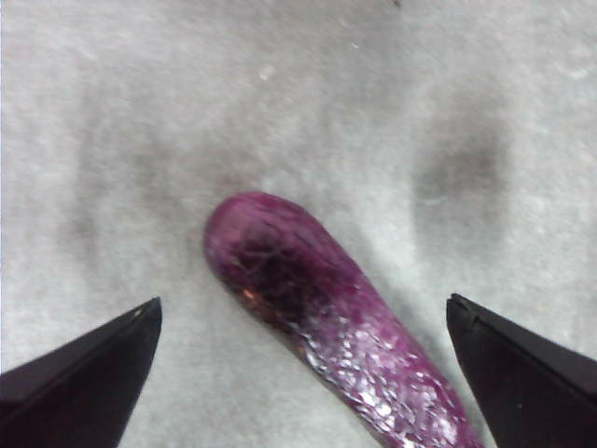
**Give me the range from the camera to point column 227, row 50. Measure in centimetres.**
18.4 cm or so.

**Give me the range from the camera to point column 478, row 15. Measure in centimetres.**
19.6 cm or so.

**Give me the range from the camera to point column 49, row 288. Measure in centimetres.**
17.6 cm or so.

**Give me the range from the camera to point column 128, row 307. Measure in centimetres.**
17.9 cm or so.

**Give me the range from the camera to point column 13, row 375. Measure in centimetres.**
8.5 cm or so.

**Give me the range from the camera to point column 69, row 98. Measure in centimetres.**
17.7 cm or so.

